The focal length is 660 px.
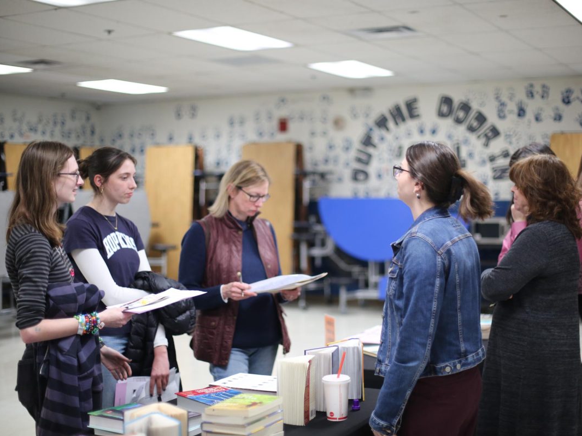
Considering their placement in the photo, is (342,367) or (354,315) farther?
(354,315)

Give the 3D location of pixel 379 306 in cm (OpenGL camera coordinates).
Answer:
(116, -116, -863)

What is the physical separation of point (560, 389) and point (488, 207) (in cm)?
78

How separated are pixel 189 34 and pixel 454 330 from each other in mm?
4560

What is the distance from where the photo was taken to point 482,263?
7.99 meters

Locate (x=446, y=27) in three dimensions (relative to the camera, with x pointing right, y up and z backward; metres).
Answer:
(1.29, 1.58, -5.47)

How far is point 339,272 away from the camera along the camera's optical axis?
905cm

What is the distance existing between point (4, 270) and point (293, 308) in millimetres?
3531

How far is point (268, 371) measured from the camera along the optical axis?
3032 millimetres

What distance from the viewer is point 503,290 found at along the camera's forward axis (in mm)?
2294

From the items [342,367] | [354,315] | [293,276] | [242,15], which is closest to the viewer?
[342,367]

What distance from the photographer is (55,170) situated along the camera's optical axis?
7.25 feet

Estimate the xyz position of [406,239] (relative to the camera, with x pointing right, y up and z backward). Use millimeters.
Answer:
(337, -62, -1934)

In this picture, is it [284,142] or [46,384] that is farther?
[284,142]

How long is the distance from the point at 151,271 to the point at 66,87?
7.12 m

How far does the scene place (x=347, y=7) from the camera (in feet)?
16.0

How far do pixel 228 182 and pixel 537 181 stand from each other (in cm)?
133

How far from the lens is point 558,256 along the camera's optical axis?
2303 millimetres

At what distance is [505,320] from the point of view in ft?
7.93

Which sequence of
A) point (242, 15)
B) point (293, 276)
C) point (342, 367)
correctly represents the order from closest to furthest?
1. point (342, 367)
2. point (293, 276)
3. point (242, 15)

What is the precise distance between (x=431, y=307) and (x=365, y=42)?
15.2 ft

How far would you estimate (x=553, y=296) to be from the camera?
2.32m

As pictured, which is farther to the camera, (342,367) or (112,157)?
(112,157)
